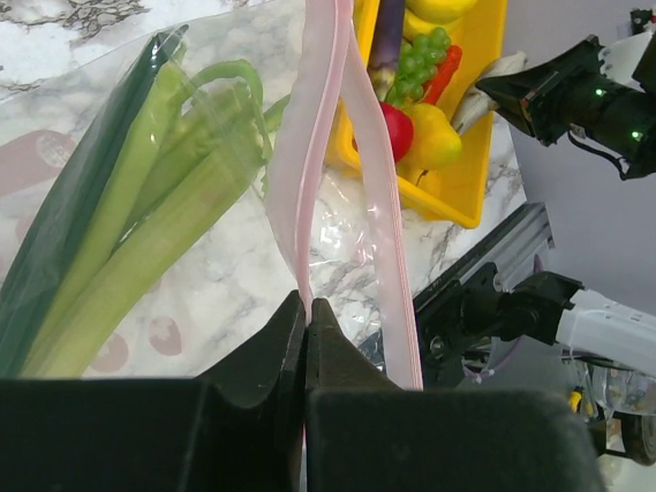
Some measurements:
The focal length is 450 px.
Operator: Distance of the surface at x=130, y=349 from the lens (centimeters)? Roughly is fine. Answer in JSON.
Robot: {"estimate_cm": 35}
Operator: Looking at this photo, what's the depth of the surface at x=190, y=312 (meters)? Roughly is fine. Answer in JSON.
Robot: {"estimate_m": 0.38}
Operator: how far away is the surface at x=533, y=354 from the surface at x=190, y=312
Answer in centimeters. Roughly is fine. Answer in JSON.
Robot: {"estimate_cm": 64}
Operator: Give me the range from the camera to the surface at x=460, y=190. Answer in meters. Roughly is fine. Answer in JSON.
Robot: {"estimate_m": 0.59}
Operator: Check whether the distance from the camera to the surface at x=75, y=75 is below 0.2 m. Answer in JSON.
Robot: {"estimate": false}
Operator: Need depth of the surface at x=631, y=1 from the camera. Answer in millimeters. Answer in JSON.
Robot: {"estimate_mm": 619}
